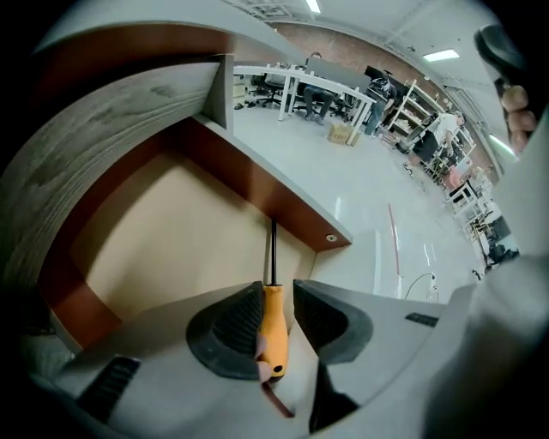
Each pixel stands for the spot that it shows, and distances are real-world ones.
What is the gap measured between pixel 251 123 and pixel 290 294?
6.620 ft

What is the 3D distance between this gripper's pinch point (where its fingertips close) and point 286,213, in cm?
6.1

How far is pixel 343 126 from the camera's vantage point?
1422 millimetres

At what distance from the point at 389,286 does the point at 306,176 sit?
113.2 centimetres

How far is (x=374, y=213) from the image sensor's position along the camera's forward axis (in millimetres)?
1033

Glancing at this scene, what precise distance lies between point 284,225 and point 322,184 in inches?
42.30

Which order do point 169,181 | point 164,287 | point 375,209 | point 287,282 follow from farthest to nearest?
1. point 375,209
2. point 287,282
3. point 169,181
4. point 164,287

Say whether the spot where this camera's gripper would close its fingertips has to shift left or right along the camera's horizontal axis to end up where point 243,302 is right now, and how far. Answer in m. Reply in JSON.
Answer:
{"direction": "left", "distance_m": 0.031}

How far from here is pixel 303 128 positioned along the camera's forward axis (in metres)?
1.719

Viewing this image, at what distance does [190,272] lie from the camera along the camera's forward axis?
97 millimetres

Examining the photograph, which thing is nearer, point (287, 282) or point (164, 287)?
point (164, 287)

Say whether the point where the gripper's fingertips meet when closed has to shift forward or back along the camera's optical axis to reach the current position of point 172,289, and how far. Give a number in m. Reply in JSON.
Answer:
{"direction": "back", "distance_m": 0.026}

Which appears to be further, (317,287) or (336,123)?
(336,123)

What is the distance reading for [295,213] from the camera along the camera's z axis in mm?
127

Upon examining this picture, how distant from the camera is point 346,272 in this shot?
116 millimetres

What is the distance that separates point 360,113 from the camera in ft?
4.702

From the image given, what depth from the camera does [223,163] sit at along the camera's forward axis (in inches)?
4.42

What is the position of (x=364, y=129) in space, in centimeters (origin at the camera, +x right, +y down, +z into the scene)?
(216.4, -214.9, 244.5)

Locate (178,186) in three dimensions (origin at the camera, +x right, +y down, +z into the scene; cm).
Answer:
(-9.6, -3.1, 10.9)

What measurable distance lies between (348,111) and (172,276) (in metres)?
4.187

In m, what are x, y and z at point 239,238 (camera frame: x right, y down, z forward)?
(-0.036, 0.022, 0.126)

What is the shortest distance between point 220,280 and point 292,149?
147.1cm

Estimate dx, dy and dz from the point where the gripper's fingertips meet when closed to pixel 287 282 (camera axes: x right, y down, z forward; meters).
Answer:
(0.006, 0.020, 0.026)

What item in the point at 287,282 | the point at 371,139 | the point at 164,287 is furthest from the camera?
the point at 371,139

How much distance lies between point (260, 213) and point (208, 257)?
0.070 m

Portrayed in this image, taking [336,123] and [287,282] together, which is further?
[336,123]

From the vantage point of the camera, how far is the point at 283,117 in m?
1.854
